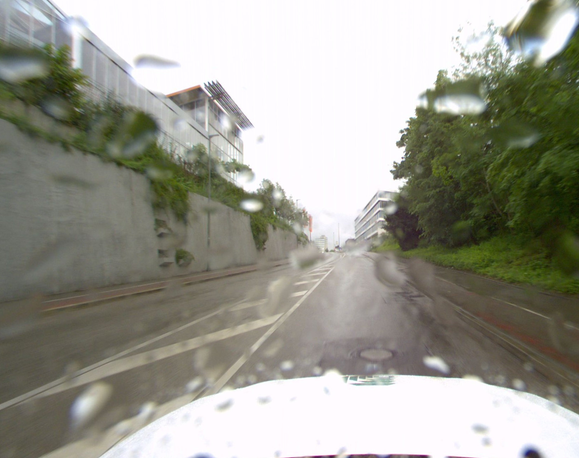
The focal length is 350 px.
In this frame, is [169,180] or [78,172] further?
[169,180]

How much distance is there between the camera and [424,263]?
22.2 m

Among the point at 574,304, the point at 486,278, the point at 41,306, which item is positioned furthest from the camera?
the point at 486,278

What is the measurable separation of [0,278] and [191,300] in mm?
4807

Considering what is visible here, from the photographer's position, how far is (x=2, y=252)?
11.2 metres

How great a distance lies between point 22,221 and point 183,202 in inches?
332

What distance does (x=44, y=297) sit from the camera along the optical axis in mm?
12106

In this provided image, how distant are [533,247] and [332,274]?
9682 mm

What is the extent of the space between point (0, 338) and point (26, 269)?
5210 mm

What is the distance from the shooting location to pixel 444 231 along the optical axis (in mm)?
20522

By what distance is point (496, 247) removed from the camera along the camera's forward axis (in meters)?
15.4

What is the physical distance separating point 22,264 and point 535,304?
13.7 m

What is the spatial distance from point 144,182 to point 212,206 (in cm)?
652

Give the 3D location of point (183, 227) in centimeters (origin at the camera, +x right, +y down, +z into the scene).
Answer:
(-538, -2, 2022)

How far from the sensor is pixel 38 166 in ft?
41.9

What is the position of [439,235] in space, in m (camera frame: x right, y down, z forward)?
(9.44, 0.37, 20.12)

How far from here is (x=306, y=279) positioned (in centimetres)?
1601

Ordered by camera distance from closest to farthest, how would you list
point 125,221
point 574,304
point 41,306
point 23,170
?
point 574,304, point 41,306, point 23,170, point 125,221

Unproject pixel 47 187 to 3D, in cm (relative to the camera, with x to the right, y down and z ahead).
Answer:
(-738, -125, 1291)

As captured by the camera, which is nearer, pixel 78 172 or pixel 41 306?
pixel 41 306

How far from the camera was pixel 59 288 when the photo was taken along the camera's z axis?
41.6 ft

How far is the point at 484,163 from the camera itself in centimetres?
1464

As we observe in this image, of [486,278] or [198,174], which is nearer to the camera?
[486,278]
